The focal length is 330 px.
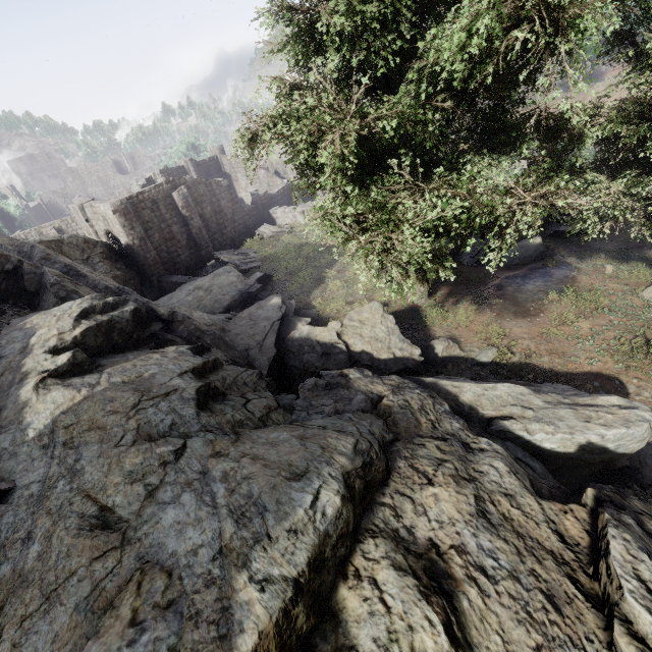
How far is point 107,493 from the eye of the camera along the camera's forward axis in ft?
12.6

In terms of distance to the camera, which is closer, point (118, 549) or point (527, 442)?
point (118, 549)

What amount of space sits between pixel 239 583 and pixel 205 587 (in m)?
0.32

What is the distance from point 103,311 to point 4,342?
219 cm

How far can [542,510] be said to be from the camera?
14.6 feet

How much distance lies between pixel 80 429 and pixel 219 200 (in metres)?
28.9

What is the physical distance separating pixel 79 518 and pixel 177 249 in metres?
26.8

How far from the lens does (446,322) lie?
1366cm

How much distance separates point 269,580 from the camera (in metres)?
2.90

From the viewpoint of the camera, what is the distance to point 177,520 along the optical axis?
11.4ft

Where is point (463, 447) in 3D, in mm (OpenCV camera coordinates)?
(2289, 2033, 5445)

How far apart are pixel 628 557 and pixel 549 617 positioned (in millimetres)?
1048

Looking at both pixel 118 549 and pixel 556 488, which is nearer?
pixel 118 549

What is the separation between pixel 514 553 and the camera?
12.5 feet

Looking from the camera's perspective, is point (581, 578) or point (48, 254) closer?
point (581, 578)

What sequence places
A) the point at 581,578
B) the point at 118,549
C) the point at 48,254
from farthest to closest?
the point at 48,254 > the point at 581,578 > the point at 118,549

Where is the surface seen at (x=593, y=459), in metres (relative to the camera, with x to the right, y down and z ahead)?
(5.32, 2.67, 6.49)

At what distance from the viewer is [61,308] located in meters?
9.23

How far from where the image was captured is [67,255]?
1998 centimetres

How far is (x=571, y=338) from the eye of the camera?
36.4 ft

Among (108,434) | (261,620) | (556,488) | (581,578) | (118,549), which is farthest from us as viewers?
(556,488)

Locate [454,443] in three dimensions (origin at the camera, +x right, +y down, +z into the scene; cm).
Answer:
(216, 197, 546)

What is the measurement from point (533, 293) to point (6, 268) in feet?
64.5
